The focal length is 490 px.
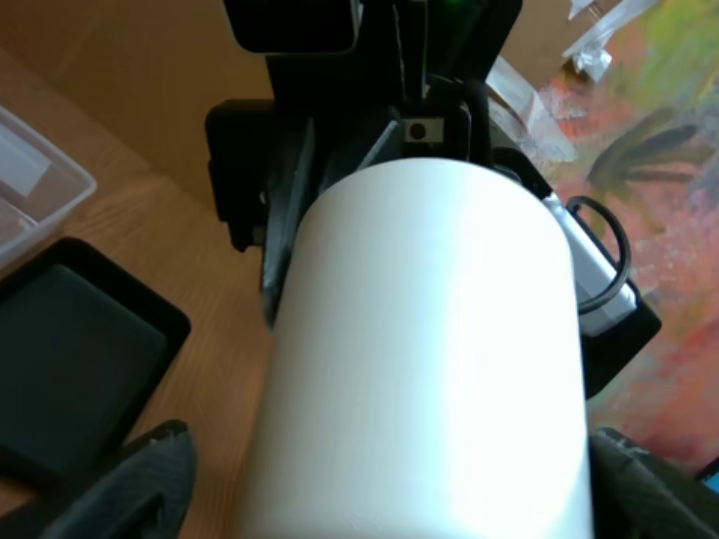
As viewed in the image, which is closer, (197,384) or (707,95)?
(197,384)

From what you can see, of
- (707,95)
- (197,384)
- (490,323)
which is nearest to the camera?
(490,323)

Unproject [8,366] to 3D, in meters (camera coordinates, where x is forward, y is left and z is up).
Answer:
(0.493, 0.340, -0.094)

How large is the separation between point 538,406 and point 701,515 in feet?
0.091

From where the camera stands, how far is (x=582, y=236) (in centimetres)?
34.8

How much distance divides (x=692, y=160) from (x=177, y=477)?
3.463 ft

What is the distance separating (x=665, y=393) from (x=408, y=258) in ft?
4.004

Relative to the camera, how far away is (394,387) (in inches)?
3.11

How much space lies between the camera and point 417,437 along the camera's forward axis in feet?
0.239

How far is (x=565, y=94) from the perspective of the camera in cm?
86.7

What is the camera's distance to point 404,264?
0.096m

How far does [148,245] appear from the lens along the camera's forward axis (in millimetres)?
773

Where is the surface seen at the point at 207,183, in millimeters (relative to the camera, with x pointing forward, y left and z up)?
(961, 289, 165)

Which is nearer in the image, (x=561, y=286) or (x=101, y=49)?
(x=561, y=286)

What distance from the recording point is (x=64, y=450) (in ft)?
1.564

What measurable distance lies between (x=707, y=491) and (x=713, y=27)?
3.348 feet

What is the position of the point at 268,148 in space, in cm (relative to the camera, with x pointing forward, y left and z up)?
(17.3, 3.2, 4.2)

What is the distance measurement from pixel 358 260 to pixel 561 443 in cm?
5.0

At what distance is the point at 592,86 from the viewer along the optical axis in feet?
2.810

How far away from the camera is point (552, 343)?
0.093m

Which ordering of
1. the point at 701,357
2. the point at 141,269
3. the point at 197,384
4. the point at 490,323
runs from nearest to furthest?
the point at 490,323 < the point at 197,384 < the point at 141,269 < the point at 701,357

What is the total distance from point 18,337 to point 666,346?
3.742 ft

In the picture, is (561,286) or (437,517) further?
(561,286)
